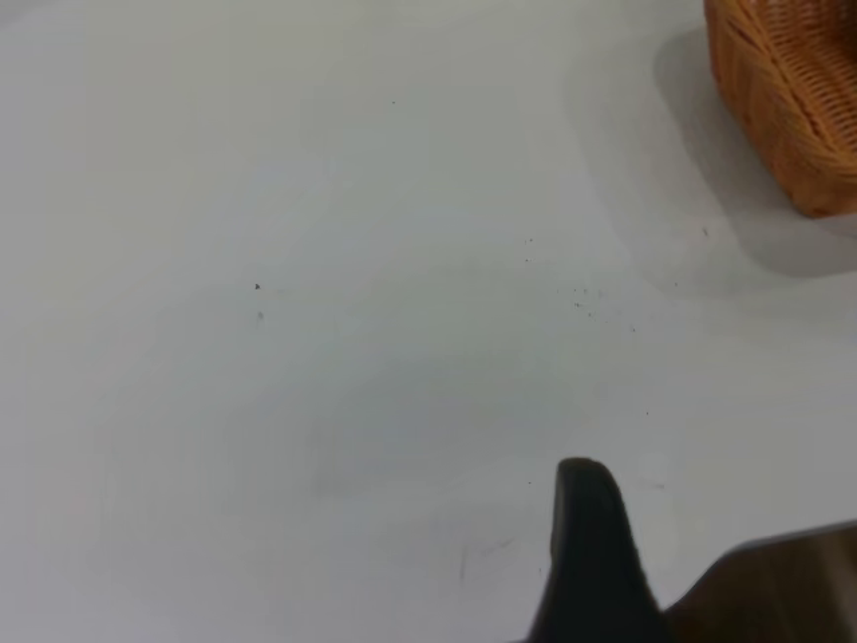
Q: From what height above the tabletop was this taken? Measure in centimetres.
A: Approximately 42.3 centimetres.
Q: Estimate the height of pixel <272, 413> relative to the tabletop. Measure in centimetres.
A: Approximately 0.0 centimetres.
